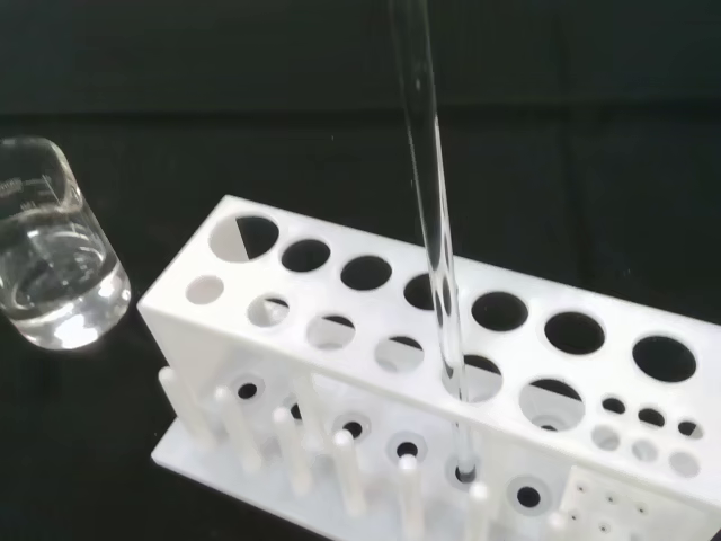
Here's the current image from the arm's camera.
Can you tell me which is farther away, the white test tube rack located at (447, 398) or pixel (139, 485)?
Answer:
pixel (139, 485)
